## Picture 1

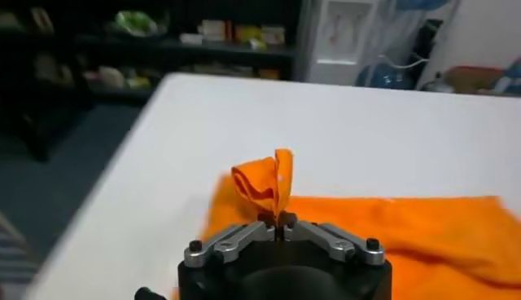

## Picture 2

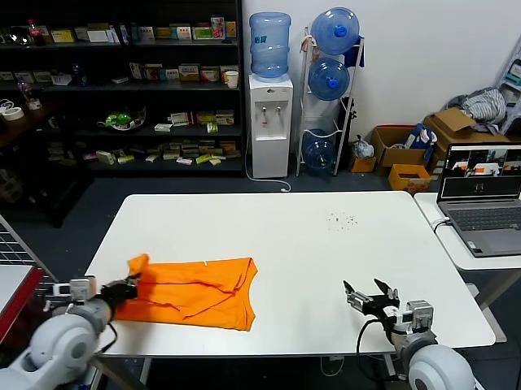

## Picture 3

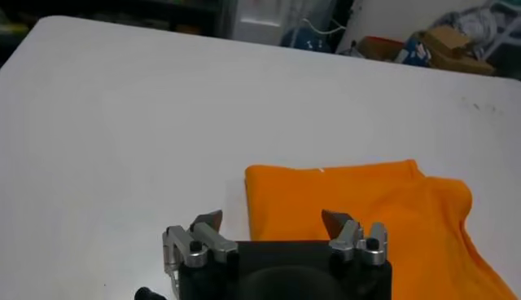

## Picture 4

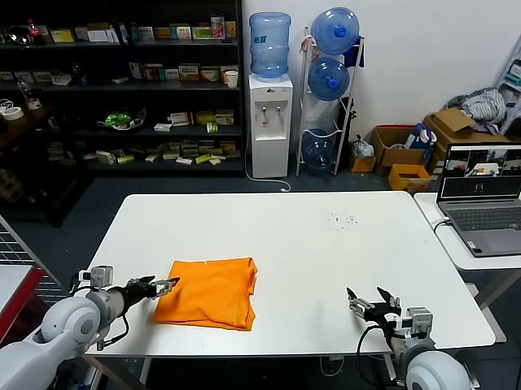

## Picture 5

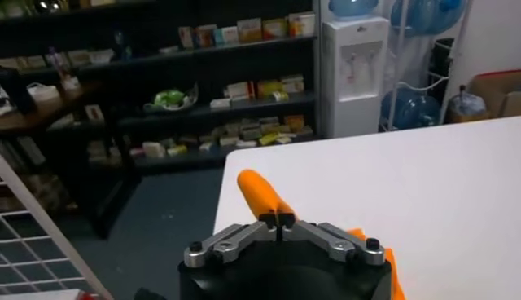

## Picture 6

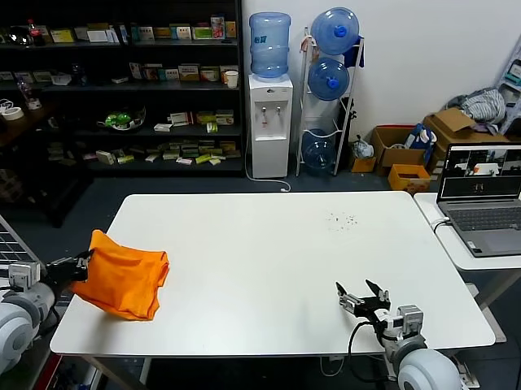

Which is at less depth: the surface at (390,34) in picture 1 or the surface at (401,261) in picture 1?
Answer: The surface at (401,261) in picture 1
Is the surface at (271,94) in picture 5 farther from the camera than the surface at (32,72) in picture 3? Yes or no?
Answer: Yes
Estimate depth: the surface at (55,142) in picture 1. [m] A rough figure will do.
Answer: 1.6 meters
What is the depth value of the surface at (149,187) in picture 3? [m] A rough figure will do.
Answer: 0.3 meters
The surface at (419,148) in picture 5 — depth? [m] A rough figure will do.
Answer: 0.6 meters
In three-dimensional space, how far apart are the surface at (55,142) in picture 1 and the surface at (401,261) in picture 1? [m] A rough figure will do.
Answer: 1.9 meters
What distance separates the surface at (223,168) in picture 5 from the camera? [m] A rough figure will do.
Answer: 2.0 meters
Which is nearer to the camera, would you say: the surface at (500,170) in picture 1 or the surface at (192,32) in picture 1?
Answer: The surface at (500,170) in picture 1
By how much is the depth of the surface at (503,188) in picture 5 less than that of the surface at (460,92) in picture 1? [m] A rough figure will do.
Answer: 1.4 meters
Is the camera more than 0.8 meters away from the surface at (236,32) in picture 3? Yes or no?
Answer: Yes
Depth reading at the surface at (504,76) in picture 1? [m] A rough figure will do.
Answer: 1.8 meters
